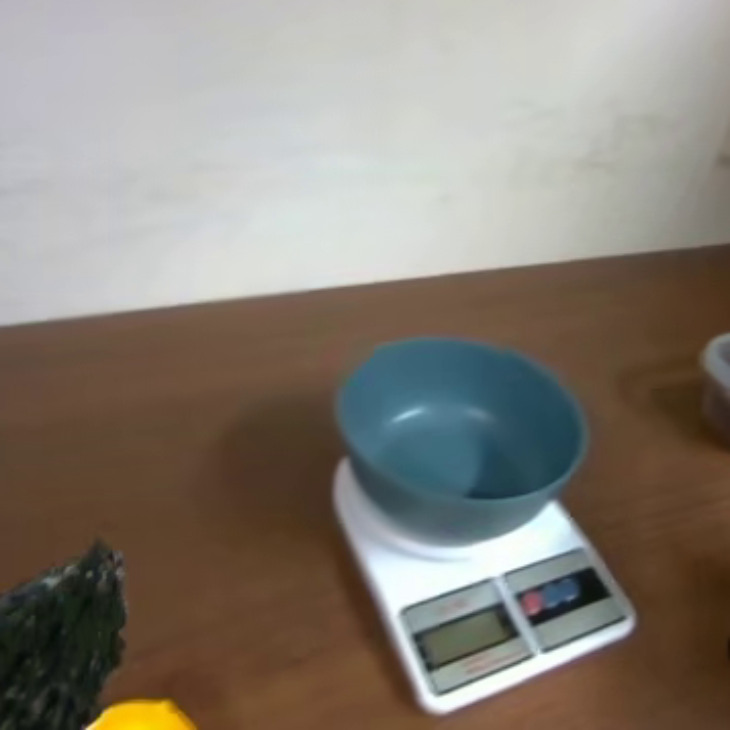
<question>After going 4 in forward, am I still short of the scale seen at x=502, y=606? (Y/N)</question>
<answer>Y</answer>
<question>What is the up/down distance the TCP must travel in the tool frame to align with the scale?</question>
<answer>Approximately 10.0 in down.</answer>
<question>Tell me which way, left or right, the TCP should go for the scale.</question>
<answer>Right, that's it.</answer>
